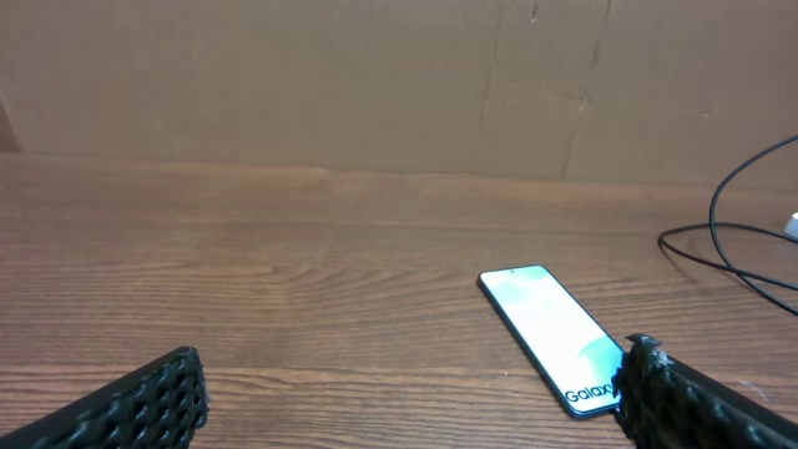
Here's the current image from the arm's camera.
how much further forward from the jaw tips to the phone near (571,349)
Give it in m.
0.172 m forward.
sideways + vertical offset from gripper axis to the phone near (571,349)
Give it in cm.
The alignment correction needed for the phone near (571,349) in the tool frame is 13.5 cm to the right and 15.5 cm down.
